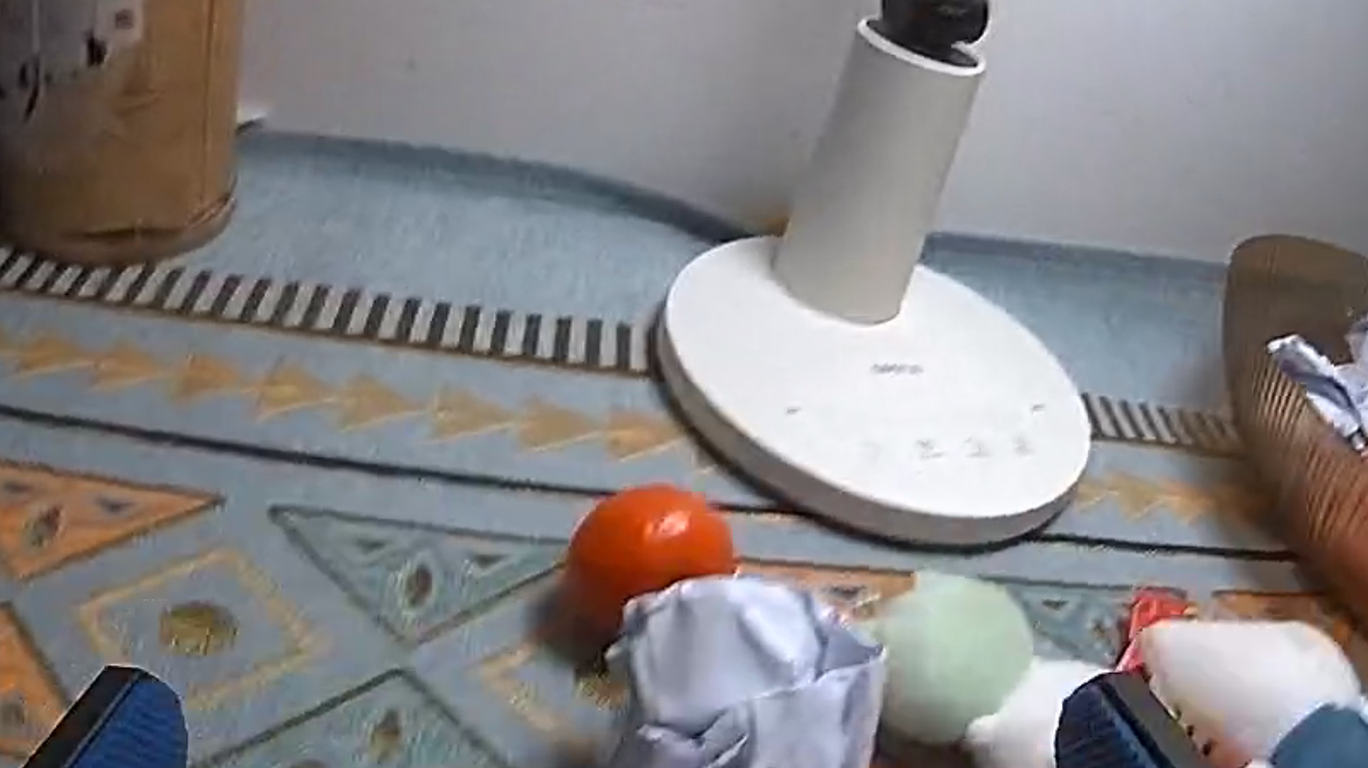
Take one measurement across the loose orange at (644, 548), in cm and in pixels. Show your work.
Real size: about 4.3 cm
Endpoints: (559, 598), (714, 509)
Apparent size = sqrt((714 - 559)^2 + (598 - 509)^2) = 179 px
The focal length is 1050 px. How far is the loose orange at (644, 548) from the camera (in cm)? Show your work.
Depth = focal length * real size / apparent size = 1050 * 4.3 / 179 = 25.2 cm
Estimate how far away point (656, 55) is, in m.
0.397
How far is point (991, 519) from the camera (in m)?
0.298
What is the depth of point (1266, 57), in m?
0.393
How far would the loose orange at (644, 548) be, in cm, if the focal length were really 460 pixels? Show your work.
Depth = focal length * real size / apparent size = 460 * 4.3 / 179 = 11.1 cm
